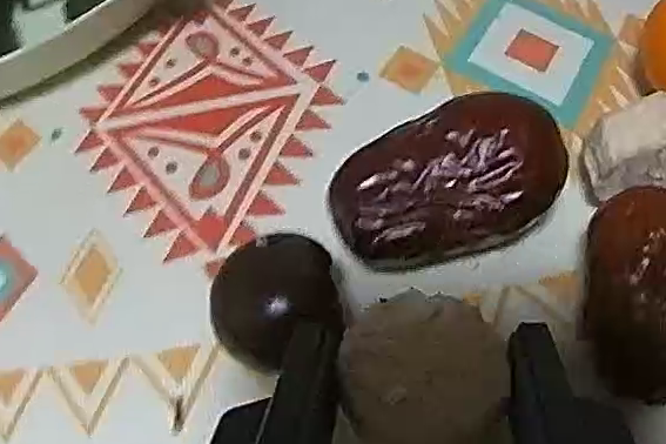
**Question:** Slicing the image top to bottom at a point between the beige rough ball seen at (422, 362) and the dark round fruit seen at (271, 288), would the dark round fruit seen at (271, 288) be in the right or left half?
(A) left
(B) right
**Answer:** A

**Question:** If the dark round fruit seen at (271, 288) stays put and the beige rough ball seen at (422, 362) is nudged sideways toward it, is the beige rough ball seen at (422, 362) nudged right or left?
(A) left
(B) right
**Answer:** A

